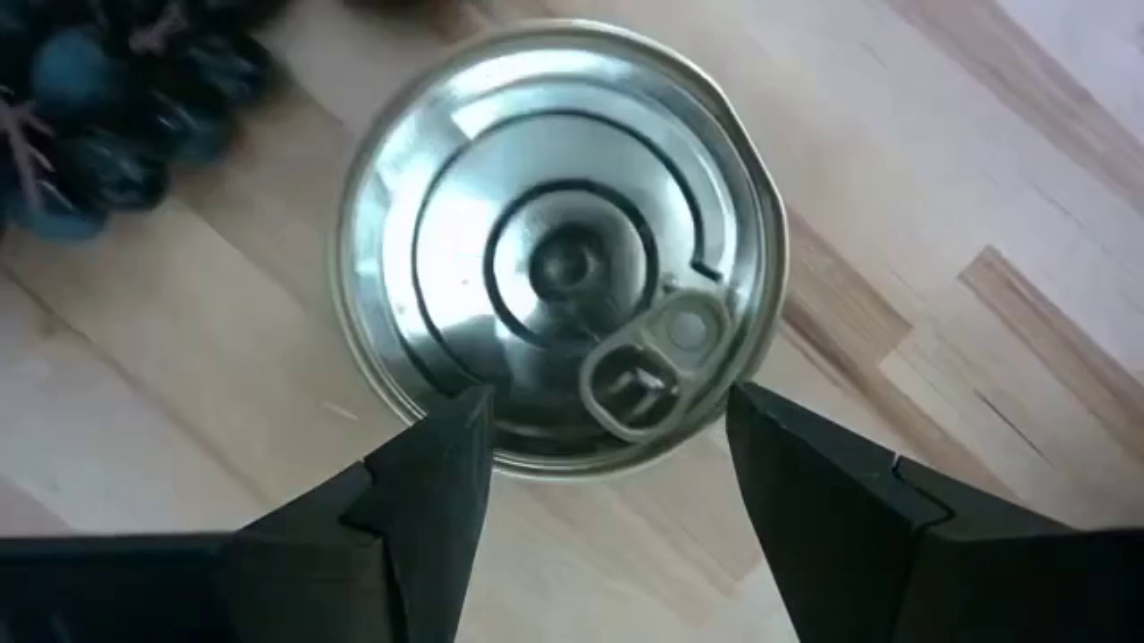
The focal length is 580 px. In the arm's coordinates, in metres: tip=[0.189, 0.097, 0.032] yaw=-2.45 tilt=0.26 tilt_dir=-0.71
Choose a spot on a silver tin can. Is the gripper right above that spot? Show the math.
Silver tin can: at (563, 252)
Going straight down, the gripper lands at: (622, 399)
Offset right in the picture ≈ -0.014 m
Offset up in the picture ≈ 0.031 m
Picture right, in the arm's axes = (cos(yaw), sin(yaw)) = (cos(-2.45), sin(-2.45)) = (-0.770, -0.638)
Picture up, in the arm's axes = (-sin(yaw), cos(yaw)) = (0.638, -0.770)
Move = offset right · picture right + offset up · picture up = -0.014 · (-0.770, -0.638) + 0.031 · (0.638, -0.770) = (0.031, -0.015) m
Goal = tip + move = (0.189, 0.097) + (0.031, -0.015) = (0.220, 0.082) m
Distance to move = √(0.031² + (-0.015)²) = 0.034 m
Lined up (within 0.02 m)? 0.034 ≥ 0.02, so no
